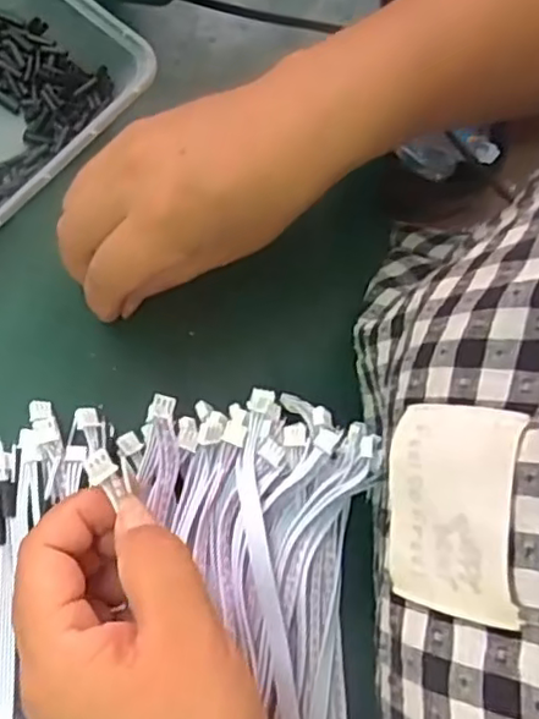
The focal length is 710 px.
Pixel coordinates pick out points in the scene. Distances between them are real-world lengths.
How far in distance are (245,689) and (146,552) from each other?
0.047 meters

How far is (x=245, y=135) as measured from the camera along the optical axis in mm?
270

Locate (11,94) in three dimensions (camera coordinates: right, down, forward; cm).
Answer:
(-13.0, -13.4, 32.6)

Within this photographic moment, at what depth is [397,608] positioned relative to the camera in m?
0.235

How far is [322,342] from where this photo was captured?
350mm

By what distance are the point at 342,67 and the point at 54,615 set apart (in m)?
0.229

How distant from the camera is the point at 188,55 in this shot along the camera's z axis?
36.6 centimetres

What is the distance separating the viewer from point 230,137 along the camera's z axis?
0.268m

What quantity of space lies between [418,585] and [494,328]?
0.257 feet

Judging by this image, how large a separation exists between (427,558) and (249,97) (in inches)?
7.09

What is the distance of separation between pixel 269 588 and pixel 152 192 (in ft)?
0.504

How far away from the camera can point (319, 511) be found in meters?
0.298

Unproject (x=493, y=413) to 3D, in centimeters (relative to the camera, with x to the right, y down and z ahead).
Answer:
(5.9, 1.4, 22.2)

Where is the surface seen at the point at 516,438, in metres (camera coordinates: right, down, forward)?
(0.062, 0.020, 0.214)

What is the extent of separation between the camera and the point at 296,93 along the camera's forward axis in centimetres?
28.1

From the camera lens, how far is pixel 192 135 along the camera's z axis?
26.7 cm

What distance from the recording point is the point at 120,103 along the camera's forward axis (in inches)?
12.04
